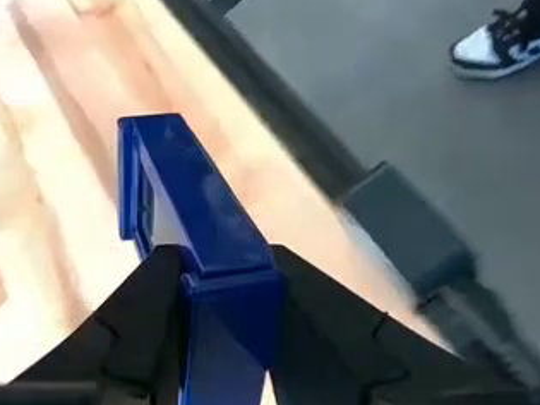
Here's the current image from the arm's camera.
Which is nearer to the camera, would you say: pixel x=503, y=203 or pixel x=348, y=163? That's pixel x=348, y=163.
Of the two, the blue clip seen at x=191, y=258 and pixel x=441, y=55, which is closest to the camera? That's the blue clip seen at x=191, y=258.
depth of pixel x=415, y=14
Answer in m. It's 1.30 meters away.
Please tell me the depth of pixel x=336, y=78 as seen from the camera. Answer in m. It's roughly 1.32 meters from the lens.
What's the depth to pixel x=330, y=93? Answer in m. Maybe 1.32 meters.
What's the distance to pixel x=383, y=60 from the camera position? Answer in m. About 1.29 meters from the camera.
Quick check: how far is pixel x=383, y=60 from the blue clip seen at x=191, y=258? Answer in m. ~1.27 meters
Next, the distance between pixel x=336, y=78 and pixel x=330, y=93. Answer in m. About 0.04 meters, straight-line.
